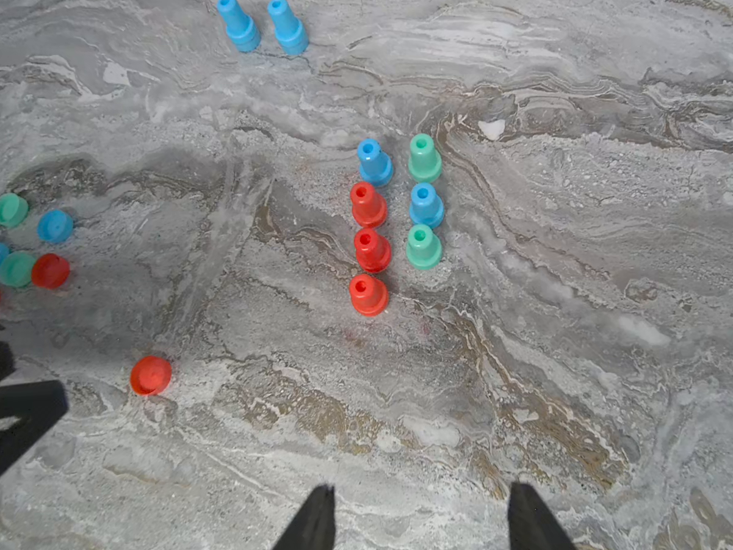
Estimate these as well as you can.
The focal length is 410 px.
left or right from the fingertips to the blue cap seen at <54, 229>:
Left.
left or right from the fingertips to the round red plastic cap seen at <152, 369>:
Left.
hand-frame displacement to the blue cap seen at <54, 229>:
Left: 0.310 metres, down: 0.032 metres and forward: 0.255 metres.
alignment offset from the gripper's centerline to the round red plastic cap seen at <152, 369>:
Left: 0.200 metres and down: 0.102 metres.
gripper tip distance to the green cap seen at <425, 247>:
0.191 metres.
